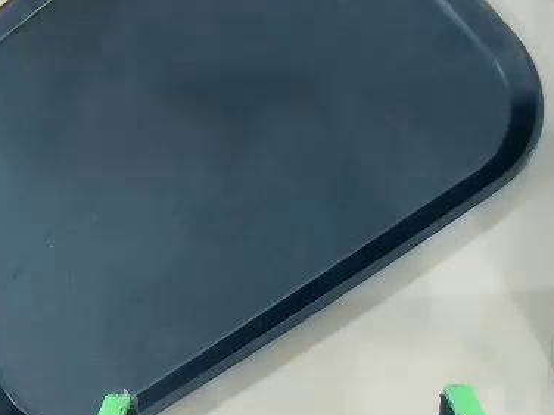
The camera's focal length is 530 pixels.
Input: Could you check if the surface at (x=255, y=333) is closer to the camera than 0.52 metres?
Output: Yes
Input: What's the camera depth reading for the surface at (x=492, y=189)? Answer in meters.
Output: 0.240 metres
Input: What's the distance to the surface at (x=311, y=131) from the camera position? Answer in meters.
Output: 0.267 metres
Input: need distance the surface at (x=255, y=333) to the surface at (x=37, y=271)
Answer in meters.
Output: 0.128 metres
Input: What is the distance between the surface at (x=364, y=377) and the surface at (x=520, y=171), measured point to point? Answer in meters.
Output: 0.130 metres
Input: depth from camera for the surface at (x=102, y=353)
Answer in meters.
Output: 0.258 metres
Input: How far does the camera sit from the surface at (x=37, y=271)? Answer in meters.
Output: 0.272 metres
